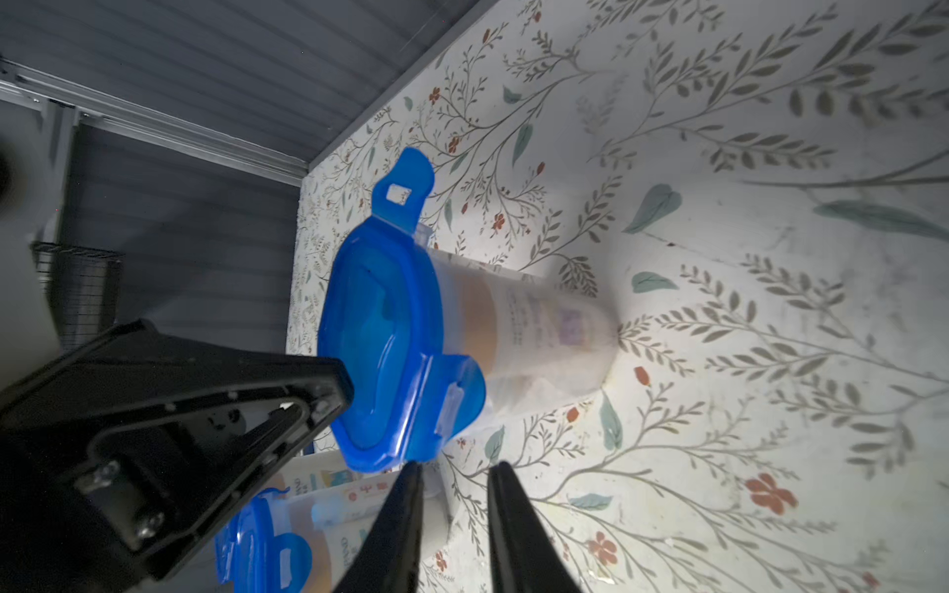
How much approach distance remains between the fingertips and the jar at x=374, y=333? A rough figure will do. approximately 4 cm
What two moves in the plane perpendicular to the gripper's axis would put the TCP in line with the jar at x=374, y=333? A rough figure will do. left: 3 cm and up: 2 cm
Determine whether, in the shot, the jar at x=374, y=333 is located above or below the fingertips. above
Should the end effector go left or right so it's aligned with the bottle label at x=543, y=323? right
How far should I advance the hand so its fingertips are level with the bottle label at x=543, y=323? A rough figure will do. approximately 6 cm
